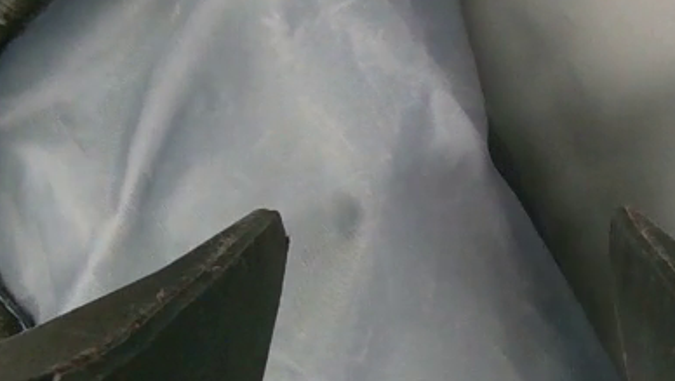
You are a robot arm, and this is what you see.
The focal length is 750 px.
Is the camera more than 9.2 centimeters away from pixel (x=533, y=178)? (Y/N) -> Y
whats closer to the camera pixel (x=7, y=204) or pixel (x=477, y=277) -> Pixel (x=477, y=277) sits closer.
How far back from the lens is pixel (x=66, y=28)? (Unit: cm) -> Pixel (x=66, y=28) sits about 19.7 centimeters away.
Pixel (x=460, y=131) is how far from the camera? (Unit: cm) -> Around 16.0 centimeters.
